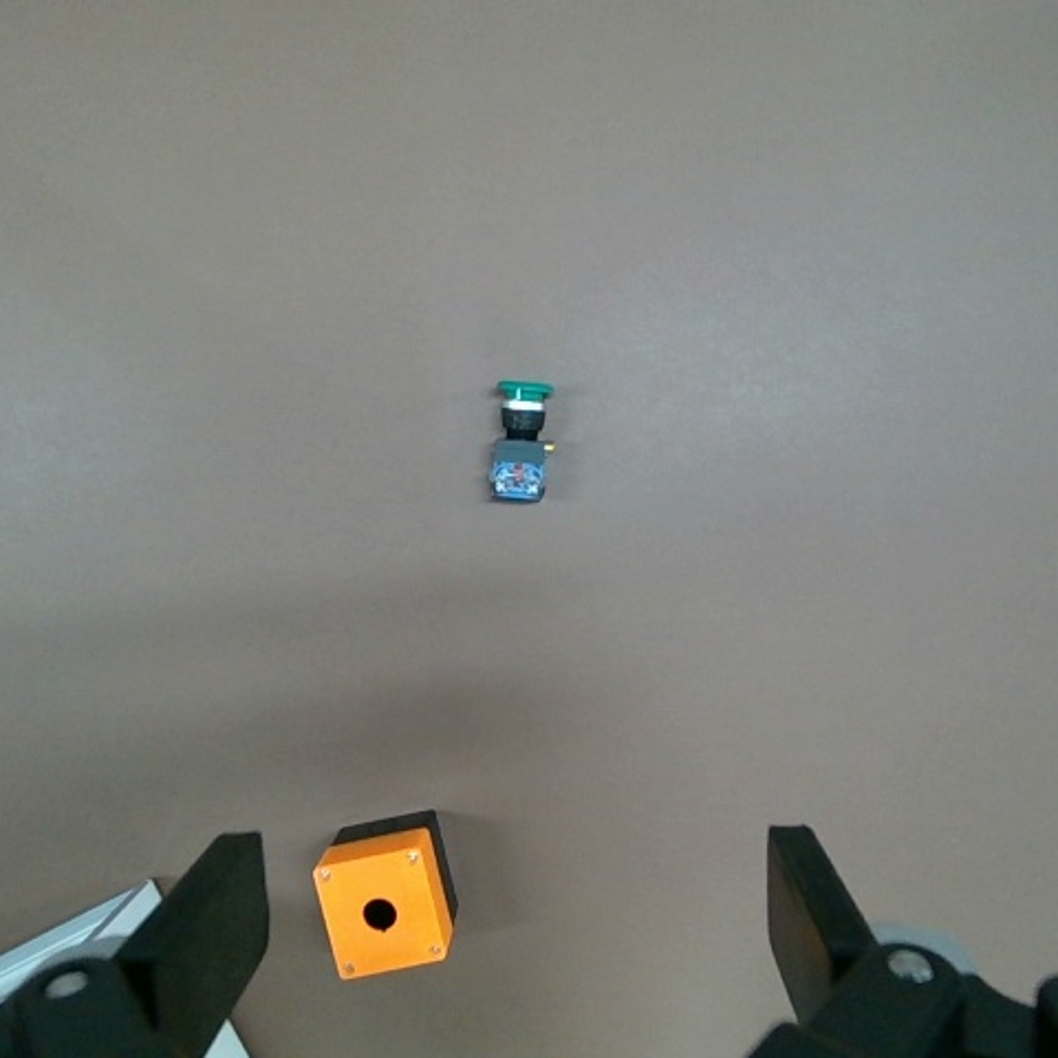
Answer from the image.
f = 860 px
Check whether the width of the orange box at x=384, y=891 is under 10 cm. Write 1 for yes and 0 for no.
=> 1
In this picture, how far from the camera is the orange box at x=384, y=891? No need to be exact.
=> 55 cm.
